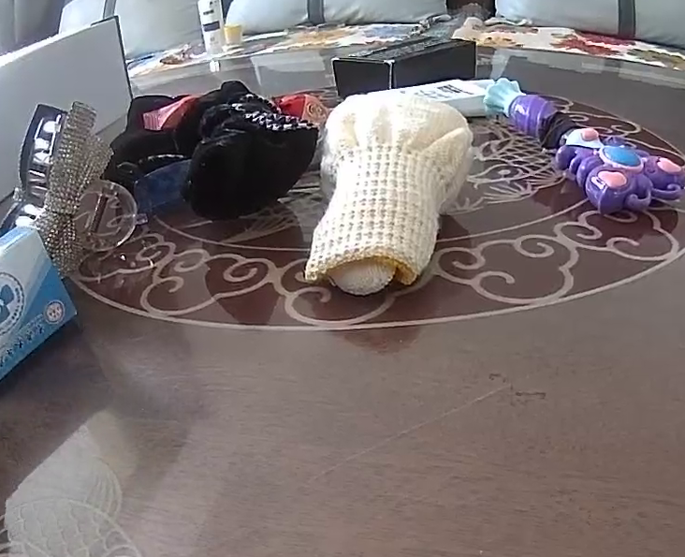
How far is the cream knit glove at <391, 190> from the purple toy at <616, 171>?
Best guess: 10.7cm.
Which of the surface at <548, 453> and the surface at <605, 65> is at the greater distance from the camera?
The surface at <605, 65> is more distant.
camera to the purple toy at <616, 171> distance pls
Maybe 23.2cm.
